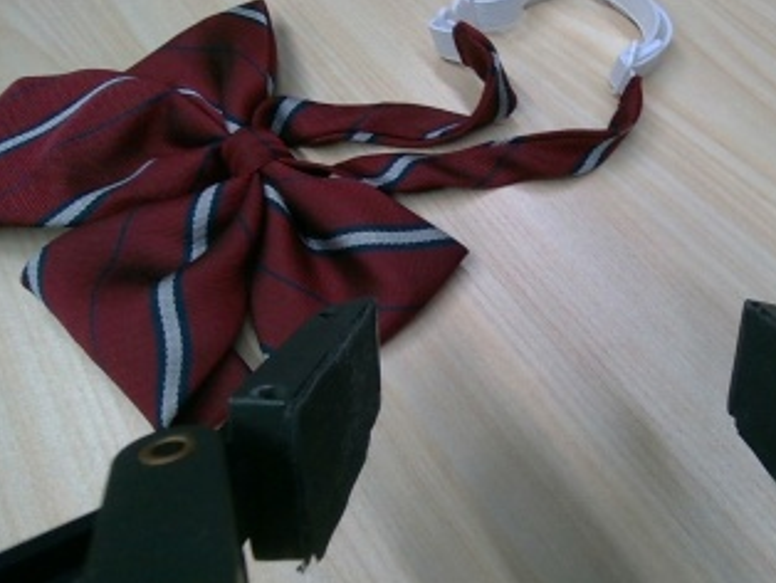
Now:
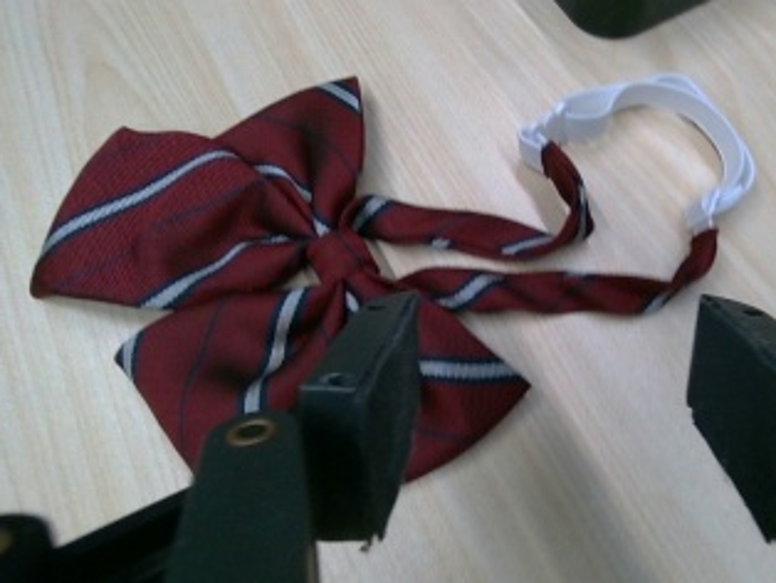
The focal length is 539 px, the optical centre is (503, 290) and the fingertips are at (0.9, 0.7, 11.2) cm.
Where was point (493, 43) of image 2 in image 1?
out of view
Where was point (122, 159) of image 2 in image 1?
[23, 101]
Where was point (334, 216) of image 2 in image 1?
[247, 114]
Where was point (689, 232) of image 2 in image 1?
[616, 96]
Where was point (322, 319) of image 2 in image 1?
[239, 210]
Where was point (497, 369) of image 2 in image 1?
[431, 234]
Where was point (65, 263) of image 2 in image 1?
out of view
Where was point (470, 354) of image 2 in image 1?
[401, 223]
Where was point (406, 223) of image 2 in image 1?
[323, 120]
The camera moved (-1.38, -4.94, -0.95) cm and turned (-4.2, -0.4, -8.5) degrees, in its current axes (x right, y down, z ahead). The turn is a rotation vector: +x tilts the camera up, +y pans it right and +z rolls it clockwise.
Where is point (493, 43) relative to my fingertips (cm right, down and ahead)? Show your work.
Match in image 1: out of view, so can't triangulate
Depth: about 19.9 cm
Right of the camera = (x - centre x) * depth / focal length = (493 - 503) * 19.9 / 539 = -0.4 cm
Down from the camera = (y - centre y) * depth / focal length = (43 - 290) * 19.9 / 539 = -9.1 cm
Offset = (right, down, depth) - fingertips = (-0.4, -9.1, 19.9) - (0.9, 0.7, 11.2) = (-1.3, -9.8, 8.7) cm
If I closed now, would that point be between the fingertips? no
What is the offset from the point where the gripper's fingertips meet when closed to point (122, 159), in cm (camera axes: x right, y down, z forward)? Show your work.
Match in image 1: (23, 101)
Lens distortion: small
Without the rotation = (23, 101) rotated by (4.2, 0.4, 8.5) degrees = (51, -15)
Shift in y = -15 - 159 = -174 px
Pixels from centre = -15 - 290 = -305 px
Depth = (focal length * move down - pixels from centre * move ahead) / shift = (539 * (-4.94) - (-305) * (-0.95)) / (-174) = (-2662.66 - 289.75) / (-174) = -2952.41 / (-174) = 17.0 cm
Right of the camera: about -12.2 cm
Down from the camera: about -4.2 cm
Offset = (right, down, depth) - fingertips = (-12.2, -4.2, 17.0) - (0.9, 0.7, 11.2) = (-13.1, -4.9, 5.8) cm
If I closed now, would that point be between the fingertips? no
